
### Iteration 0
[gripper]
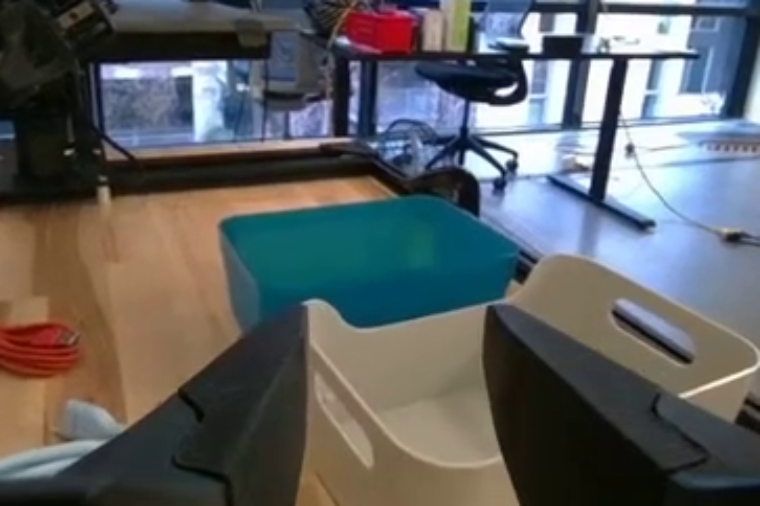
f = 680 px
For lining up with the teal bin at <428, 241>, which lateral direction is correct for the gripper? right

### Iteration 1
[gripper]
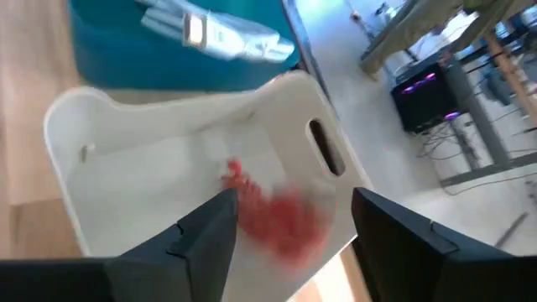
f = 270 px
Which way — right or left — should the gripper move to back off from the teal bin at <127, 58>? right
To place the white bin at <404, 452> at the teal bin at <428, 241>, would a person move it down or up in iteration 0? up
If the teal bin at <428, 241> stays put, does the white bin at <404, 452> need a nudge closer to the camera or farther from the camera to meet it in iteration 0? farther
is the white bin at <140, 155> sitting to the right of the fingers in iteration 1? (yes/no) no
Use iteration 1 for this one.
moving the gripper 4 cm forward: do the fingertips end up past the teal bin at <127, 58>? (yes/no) no
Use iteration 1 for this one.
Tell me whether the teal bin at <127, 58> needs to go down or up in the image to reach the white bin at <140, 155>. down
